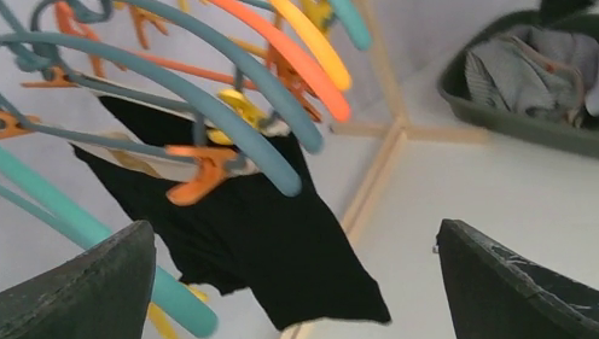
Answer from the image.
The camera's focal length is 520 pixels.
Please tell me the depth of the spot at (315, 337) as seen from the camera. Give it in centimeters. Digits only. 66
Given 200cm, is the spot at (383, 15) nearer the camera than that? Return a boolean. True
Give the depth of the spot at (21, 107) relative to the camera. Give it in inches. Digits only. 27
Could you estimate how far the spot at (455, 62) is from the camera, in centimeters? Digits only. 86
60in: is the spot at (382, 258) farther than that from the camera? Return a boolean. False
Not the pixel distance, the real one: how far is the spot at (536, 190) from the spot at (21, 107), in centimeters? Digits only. 69
